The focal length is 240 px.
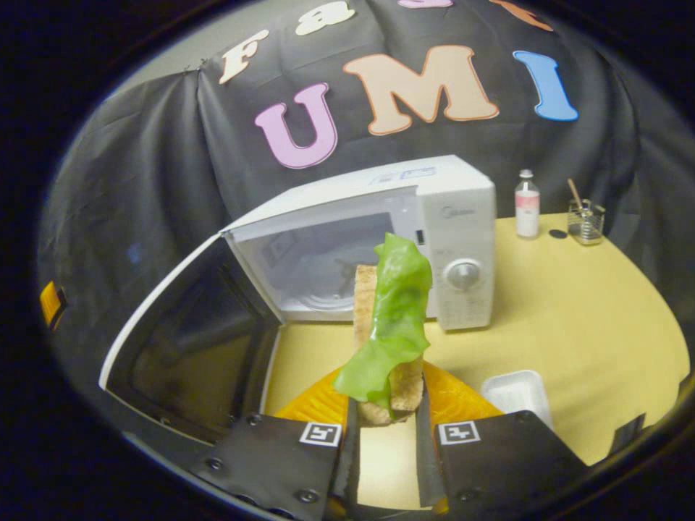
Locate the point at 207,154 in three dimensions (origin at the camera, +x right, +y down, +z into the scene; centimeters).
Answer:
(-62.2, -50.2, 75.1)

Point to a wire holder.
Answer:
(586, 221)

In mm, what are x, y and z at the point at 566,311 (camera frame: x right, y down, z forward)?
(369, 100, 253)

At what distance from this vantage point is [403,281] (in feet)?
0.369

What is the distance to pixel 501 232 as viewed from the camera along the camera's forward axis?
0.518m

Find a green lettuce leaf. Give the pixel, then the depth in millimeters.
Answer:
[394,318], 109 millimeters

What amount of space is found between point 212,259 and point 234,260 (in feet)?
0.156

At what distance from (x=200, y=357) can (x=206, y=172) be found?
0.850 metres

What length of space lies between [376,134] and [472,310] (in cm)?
55.4

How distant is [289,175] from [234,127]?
0.351 metres

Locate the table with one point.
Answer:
(595, 318)

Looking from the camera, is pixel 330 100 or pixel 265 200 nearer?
pixel 330 100

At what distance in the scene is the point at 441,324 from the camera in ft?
1.094

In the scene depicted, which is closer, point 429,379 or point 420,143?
point 429,379

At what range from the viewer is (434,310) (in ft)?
1.132

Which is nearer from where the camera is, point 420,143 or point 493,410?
point 493,410

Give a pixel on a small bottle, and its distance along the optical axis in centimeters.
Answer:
(526, 205), 40.8 centimeters

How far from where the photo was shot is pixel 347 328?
0.414m

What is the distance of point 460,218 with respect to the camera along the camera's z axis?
0.736 ft

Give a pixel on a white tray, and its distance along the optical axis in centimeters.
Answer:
(519,394), 18.9 centimeters

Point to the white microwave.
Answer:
(457,216)

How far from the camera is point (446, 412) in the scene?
0.241ft

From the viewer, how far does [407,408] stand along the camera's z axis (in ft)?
0.286
